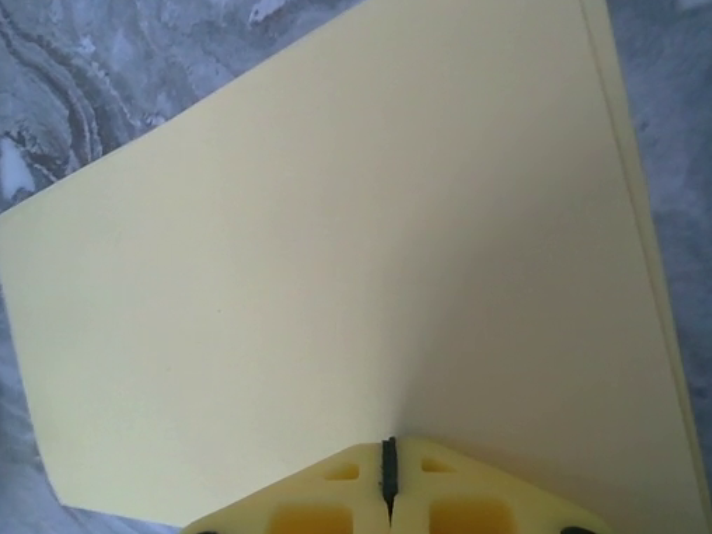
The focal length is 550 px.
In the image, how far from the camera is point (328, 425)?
0.10m

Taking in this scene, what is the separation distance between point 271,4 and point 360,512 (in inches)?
3.24

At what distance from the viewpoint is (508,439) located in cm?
8.2

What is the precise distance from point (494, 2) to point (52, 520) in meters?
0.22

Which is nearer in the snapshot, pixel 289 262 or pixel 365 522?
pixel 365 522

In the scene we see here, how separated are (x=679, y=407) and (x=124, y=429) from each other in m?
0.14

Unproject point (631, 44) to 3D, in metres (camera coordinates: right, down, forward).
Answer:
(0.033, -0.027, 0.063)

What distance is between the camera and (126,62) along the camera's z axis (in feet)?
0.41

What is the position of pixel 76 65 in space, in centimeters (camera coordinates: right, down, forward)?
(-6.8, -4.9, 13.6)

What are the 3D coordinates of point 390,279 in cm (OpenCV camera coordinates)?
(0.6, 0.2, 9.0)

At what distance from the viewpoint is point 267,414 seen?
0.12 m

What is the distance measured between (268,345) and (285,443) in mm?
21

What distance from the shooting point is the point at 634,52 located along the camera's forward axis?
63mm

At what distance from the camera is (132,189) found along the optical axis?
0.430 feet

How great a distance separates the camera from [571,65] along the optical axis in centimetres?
6.7

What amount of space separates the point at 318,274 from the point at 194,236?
36 millimetres

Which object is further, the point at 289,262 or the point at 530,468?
the point at 289,262

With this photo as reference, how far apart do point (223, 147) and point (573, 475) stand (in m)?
0.09

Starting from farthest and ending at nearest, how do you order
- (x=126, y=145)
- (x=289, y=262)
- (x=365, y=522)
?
(x=126, y=145) > (x=289, y=262) > (x=365, y=522)

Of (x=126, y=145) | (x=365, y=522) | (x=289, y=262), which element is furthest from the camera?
(x=126, y=145)

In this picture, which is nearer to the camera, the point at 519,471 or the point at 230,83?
the point at 519,471

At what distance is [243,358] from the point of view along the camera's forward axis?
4.62 inches

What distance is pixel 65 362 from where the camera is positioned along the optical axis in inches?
6.67
